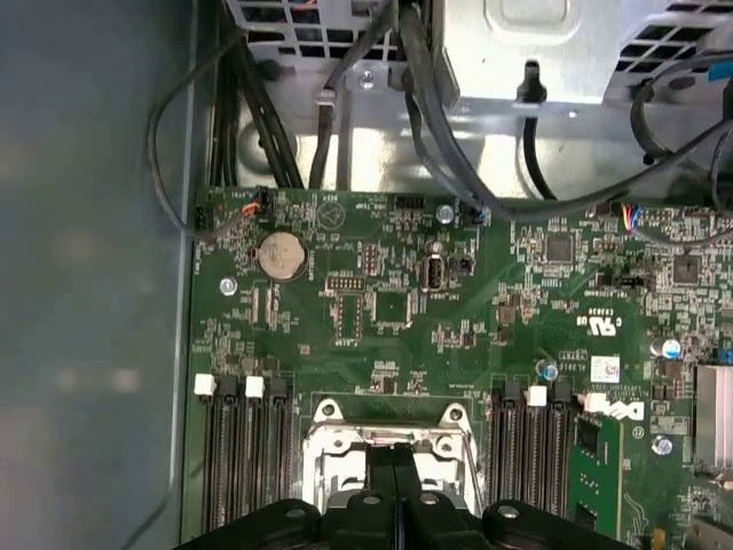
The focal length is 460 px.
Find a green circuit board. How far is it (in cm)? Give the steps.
Location: (387, 309)
Edges: (189, 352), (694, 380)
Size in the image = sqrt((694 - 189)**2 + (380 - 352)**2) = 506 px
Physical size ~ 22.5 cm
Distance = focal length * physical size / size in the image = 460 * 22.5 / 506 = 20.5 cm
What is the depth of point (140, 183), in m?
0.157
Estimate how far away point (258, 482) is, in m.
0.196
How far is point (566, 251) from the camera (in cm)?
20.2
